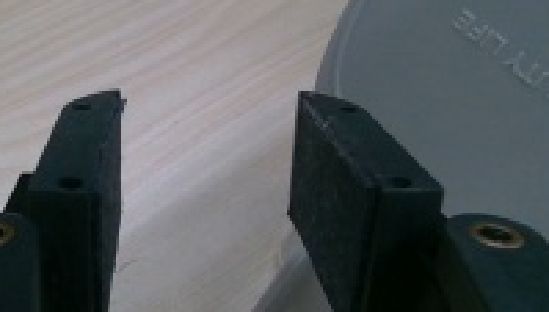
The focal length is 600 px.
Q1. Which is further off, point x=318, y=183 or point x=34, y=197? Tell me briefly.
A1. Checking point x=318, y=183 against point x=34, y=197, the farther from the camera turns out to be point x=318, y=183.

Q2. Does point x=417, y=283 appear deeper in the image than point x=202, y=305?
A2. nope

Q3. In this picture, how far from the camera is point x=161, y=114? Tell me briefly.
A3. Point x=161, y=114 sits 27.2 cm from the camera.

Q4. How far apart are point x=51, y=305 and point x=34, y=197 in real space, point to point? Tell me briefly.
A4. The direct distance between point x=51, y=305 and point x=34, y=197 works out to 1.5 cm.

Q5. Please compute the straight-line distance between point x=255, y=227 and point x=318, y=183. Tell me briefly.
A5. The 3D distance between point x=255, y=227 and point x=318, y=183 comes to 14.8 cm.

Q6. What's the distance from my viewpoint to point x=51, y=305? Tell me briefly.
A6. Measured from the camera, point x=51, y=305 is 7.8 cm away.

